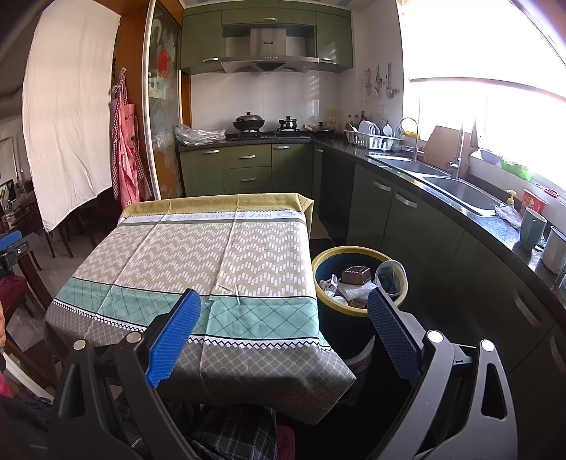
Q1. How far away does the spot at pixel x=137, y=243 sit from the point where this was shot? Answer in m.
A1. 0.50 m

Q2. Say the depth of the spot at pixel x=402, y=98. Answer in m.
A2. 1.25 m

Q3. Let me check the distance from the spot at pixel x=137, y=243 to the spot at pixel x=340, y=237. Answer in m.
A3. 1.30 m

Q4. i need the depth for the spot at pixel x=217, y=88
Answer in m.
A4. 1.97 m

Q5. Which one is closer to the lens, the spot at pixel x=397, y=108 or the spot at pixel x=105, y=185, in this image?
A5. the spot at pixel x=105, y=185

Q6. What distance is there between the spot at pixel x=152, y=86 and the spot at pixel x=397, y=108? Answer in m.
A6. 1.90 m

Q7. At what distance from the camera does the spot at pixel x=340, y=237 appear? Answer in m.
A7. 1.52 m

